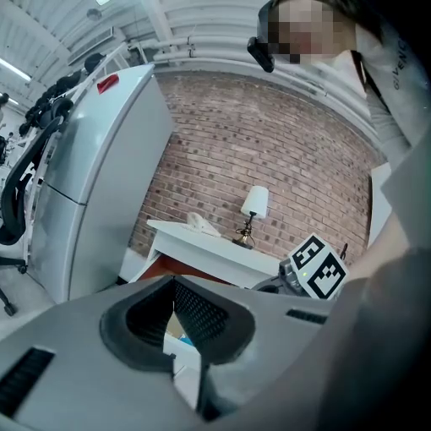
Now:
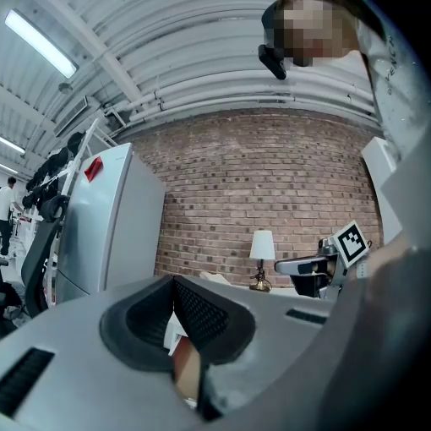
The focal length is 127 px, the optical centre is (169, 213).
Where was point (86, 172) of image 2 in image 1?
[99, 85]
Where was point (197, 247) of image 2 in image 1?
[191, 190]
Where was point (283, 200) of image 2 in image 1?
[286, 172]
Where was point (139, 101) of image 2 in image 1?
[168, 42]
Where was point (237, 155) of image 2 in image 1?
[254, 117]
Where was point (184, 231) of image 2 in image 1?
[182, 172]
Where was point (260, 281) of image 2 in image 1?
[245, 236]
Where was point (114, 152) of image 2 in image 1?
[133, 71]
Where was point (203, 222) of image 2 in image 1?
[203, 168]
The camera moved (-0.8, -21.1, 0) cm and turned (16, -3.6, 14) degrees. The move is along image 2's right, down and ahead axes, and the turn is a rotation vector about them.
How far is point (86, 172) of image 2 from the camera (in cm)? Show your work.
Same point in image 1: (99, 85)
Lens distortion: too large to triangulate
Depth ~ 71.2 cm
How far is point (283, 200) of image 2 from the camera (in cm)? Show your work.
Same point in image 1: (286, 172)
Lens distortion: too large to triangulate
Depth ~ 77.4 cm
